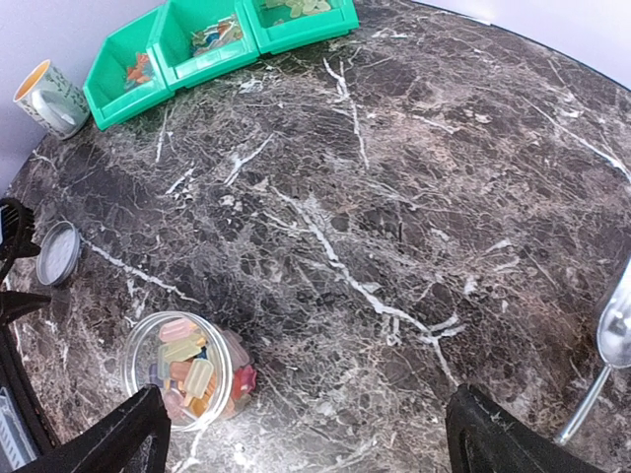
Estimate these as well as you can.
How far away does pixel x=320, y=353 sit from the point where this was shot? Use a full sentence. The distance between the lens and pixel x=320, y=353 is 0.237 meters.
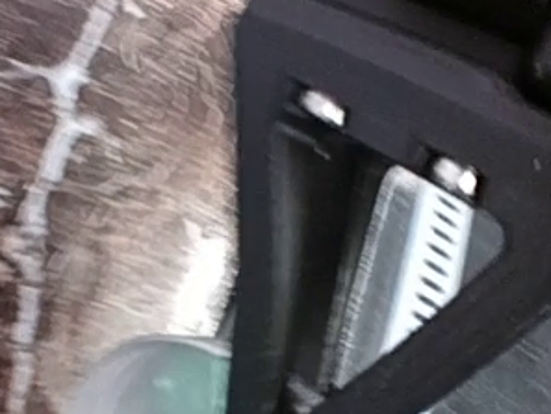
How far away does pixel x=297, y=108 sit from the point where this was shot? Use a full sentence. The distance between the lens and pixel x=297, y=108 is 0.096 meters.
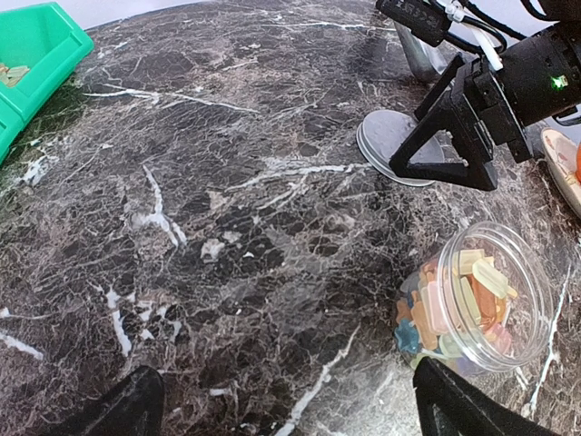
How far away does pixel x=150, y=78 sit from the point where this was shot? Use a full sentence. The distance between the lens and pixel x=150, y=78 is 0.261 meters.
